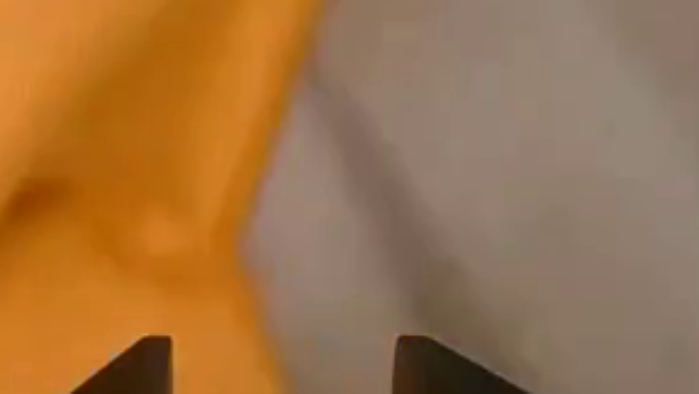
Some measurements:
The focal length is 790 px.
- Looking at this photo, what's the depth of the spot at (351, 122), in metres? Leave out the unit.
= 0.159
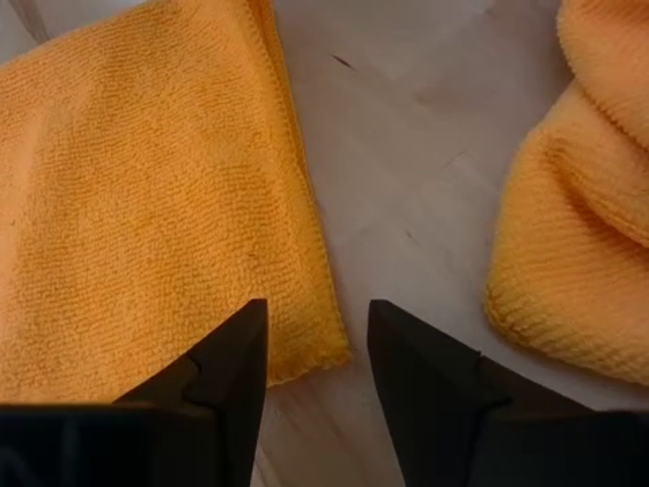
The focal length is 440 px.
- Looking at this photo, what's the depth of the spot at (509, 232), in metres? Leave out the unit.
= 0.101
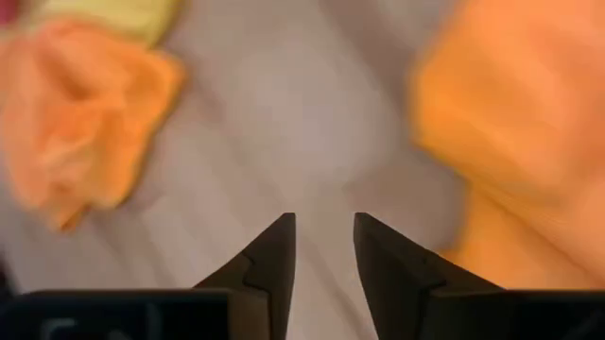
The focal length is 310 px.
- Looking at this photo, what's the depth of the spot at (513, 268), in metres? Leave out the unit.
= 0.191
